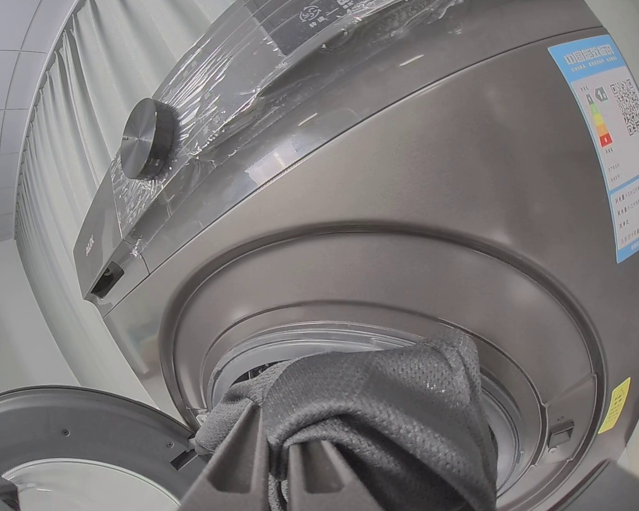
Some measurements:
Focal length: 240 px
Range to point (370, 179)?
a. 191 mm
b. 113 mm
b

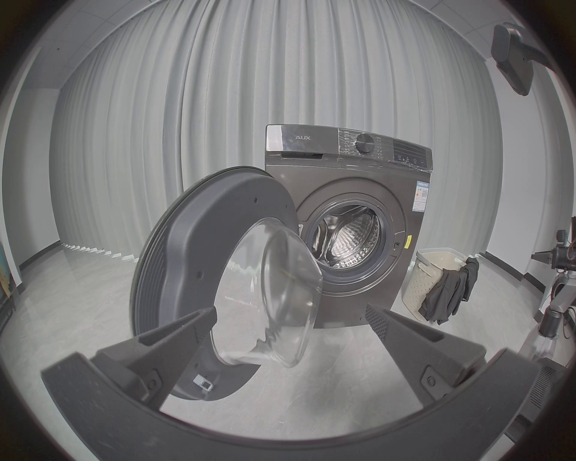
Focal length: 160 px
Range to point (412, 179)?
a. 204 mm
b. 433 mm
b

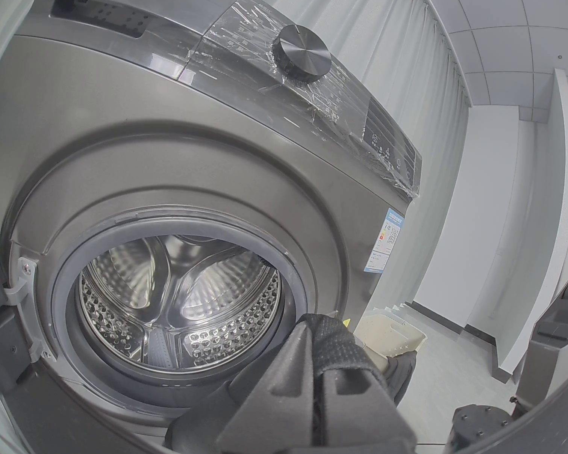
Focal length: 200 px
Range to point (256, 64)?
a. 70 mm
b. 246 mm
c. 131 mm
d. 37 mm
c

